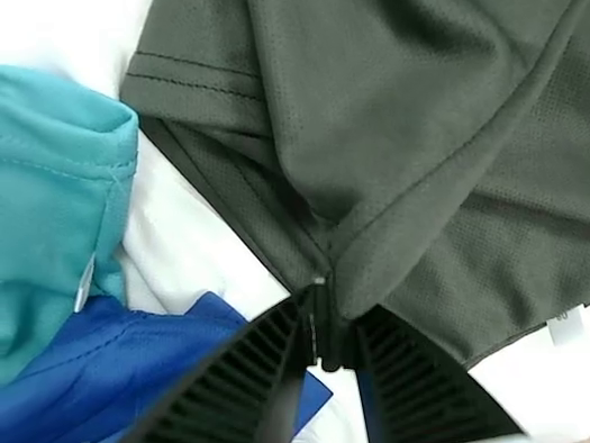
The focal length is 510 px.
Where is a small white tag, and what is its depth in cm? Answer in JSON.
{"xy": [568, 325], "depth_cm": 21.1}
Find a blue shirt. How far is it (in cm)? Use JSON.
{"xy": [111, 376], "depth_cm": 16.9}
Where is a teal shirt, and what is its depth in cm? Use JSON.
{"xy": [56, 218], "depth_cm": 16.3}
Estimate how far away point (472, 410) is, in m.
0.088
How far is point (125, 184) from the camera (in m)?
0.165
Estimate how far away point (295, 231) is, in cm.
17.8
